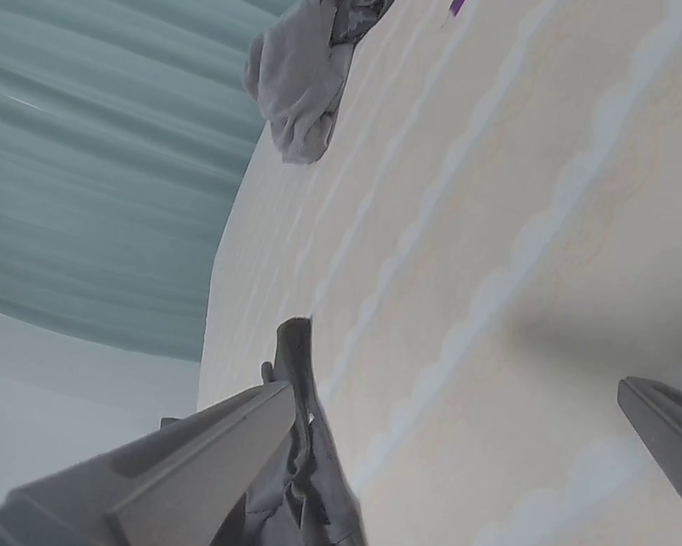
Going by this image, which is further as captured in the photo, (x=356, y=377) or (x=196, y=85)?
(x=196, y=85)

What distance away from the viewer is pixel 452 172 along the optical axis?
18.0cm

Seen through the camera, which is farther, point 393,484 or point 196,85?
point 196,85

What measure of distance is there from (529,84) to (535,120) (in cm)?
2.3

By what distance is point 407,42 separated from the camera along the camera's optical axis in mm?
279

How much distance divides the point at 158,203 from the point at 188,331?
41.49 inches

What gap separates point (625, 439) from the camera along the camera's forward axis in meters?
0.08

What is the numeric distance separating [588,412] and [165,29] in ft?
5.89

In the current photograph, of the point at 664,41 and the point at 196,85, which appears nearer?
the point at 664,41

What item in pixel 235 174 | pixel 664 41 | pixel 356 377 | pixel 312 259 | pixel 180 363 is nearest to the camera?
pixel 664 41

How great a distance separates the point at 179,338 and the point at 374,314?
2.73 meters

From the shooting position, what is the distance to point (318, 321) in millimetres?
317

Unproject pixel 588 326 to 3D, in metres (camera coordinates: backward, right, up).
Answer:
(-0.096, 0.075, -0.020)

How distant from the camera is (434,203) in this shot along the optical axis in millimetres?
191

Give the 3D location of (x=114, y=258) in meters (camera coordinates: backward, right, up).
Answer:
(-2.096, -1.357, 0.044)

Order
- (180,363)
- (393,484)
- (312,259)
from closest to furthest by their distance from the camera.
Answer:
(393,484)
(312,259)
(180,363)

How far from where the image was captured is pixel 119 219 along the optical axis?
192.0 cm

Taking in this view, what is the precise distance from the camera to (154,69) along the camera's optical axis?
55.59 inches

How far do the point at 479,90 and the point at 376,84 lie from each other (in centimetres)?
17.5

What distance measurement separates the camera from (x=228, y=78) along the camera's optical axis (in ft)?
4.88

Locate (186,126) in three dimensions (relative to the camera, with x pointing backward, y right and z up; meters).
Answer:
(-1.617, -0.754, 0.647)

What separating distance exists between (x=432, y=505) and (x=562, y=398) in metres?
0.09

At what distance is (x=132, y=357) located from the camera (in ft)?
8.48
